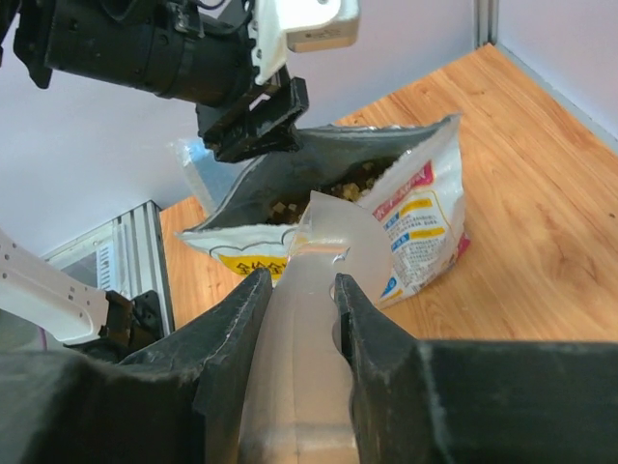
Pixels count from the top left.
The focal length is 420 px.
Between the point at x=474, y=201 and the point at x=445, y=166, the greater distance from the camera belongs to the point at x=474, y=201.
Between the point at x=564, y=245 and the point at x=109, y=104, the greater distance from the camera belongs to the point at x=109, y=104.
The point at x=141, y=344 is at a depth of 61.1 cm.
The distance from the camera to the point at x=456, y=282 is 55.3 cm.
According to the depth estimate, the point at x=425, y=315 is 54.5 cm from the camera.
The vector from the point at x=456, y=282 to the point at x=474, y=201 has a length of 13.2 cm.
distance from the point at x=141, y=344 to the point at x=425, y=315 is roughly 40.8 cm
